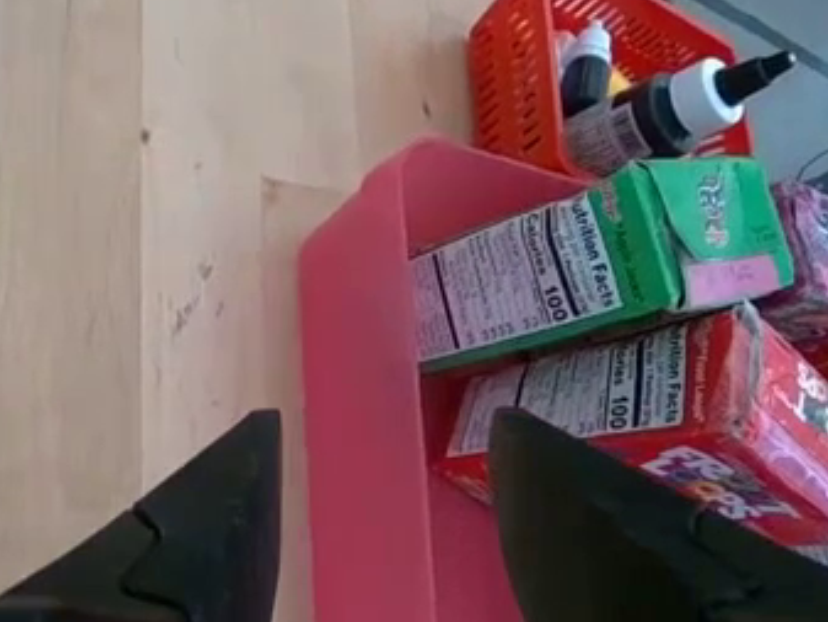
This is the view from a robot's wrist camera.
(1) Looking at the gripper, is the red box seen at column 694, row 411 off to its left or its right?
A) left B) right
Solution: B
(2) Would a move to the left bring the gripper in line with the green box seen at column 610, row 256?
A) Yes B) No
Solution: B
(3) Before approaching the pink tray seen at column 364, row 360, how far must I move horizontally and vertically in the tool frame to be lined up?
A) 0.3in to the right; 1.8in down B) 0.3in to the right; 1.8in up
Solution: A
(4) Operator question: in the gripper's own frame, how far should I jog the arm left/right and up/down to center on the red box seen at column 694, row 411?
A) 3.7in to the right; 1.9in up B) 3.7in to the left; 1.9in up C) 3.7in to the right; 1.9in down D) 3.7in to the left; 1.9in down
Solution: C
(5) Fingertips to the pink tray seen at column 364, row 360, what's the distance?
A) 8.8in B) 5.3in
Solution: B
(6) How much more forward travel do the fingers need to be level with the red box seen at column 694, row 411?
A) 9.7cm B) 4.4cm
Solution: A
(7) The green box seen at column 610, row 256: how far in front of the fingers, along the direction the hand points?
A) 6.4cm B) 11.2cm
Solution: B
